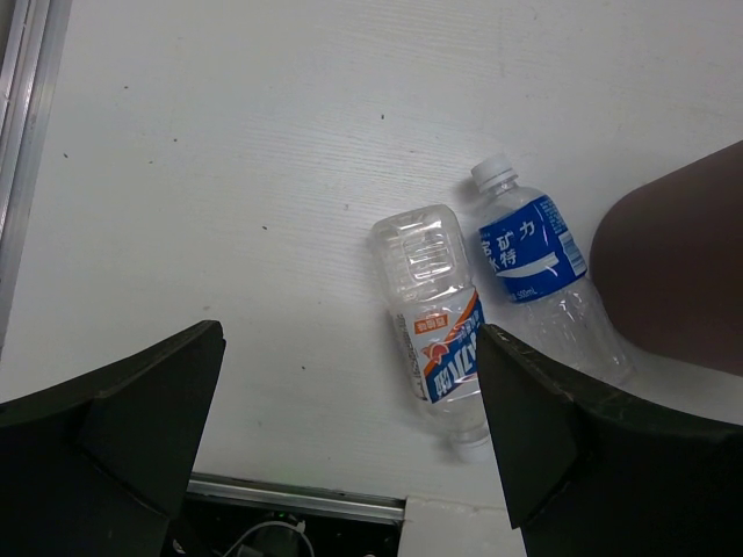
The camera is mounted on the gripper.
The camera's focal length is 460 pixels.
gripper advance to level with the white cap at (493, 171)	8.2in
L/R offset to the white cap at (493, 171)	right by 4.1in
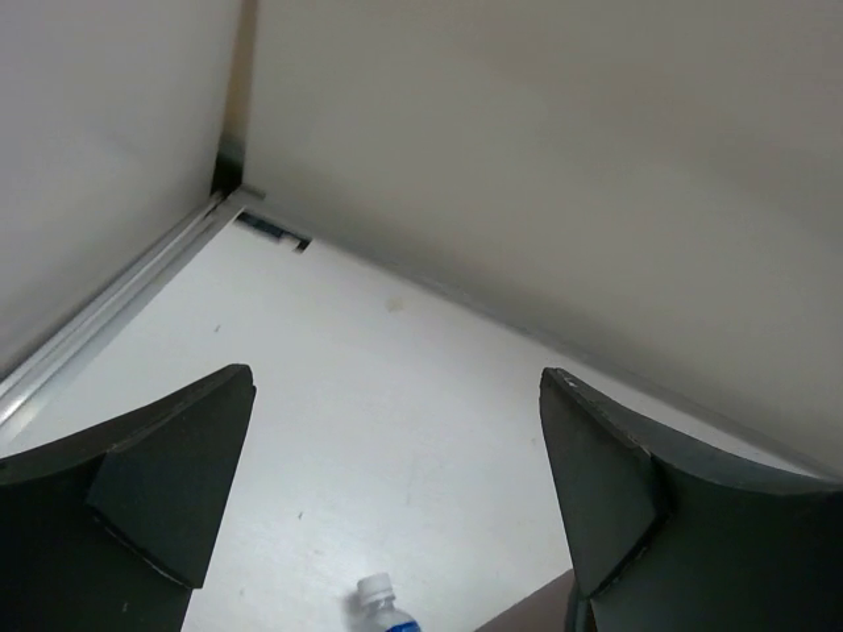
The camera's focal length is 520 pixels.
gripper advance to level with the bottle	0.8in
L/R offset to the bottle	left by 1.1in
